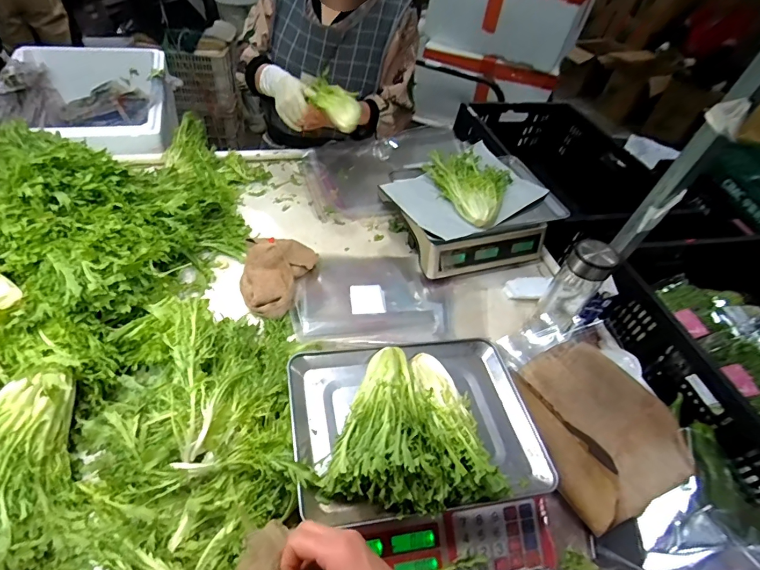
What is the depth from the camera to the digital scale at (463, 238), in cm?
91.8
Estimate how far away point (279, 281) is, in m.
0.78
